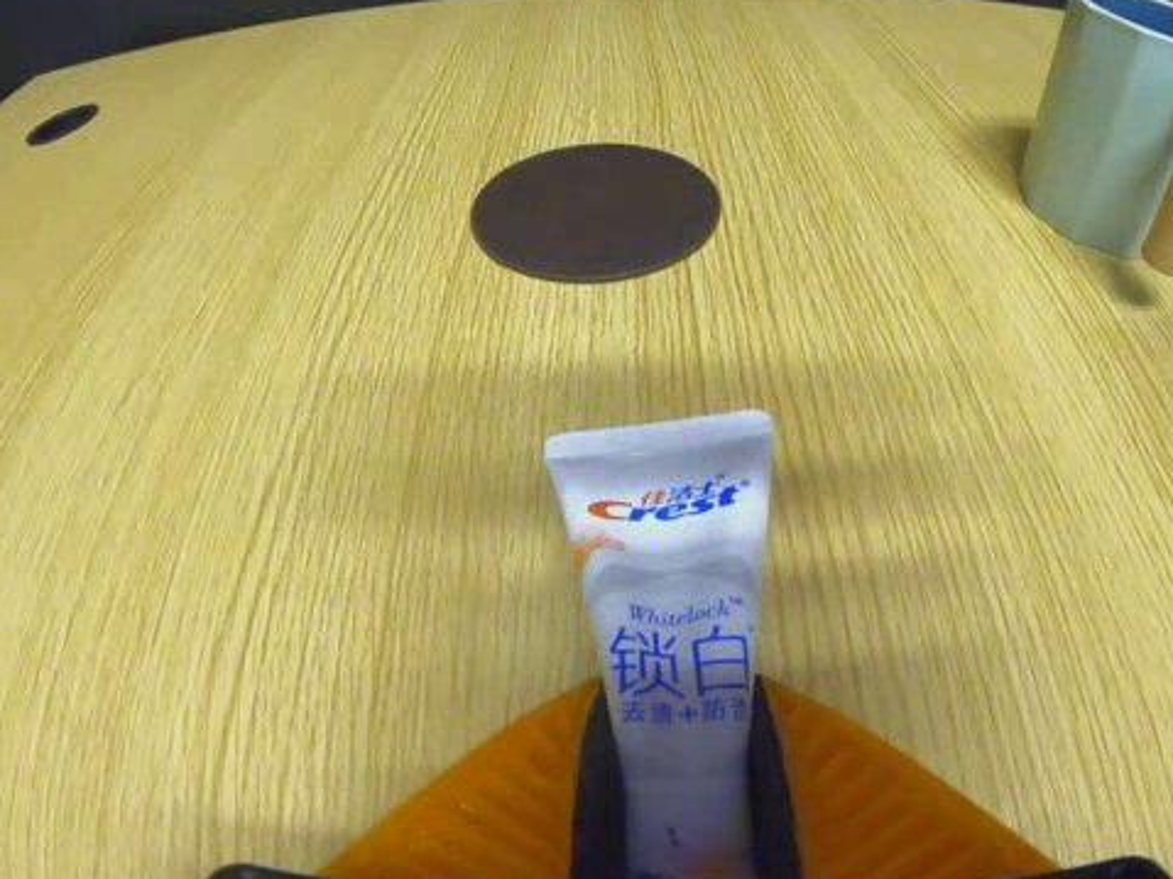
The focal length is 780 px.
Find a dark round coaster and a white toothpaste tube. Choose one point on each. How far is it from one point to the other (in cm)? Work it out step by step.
Dark round coaster: at (591, 211), depth ≈ 26.7 cm
White toothpaste tube: at (677, 672), depth ≈ 12.6 cm
Gap across the image ≈ 12.4 cm
Depth gap = 26.7 - 12.6 = 14.1 cm
Straight-line distance = √(gap across the image² + depth gap²) = √(12.4² + 14.1²) = 18.8 cm
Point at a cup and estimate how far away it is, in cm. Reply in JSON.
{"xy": [1144, 47], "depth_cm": 20.1}
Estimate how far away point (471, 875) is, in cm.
8.0
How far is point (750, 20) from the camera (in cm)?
41.1
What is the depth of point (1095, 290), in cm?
24.3
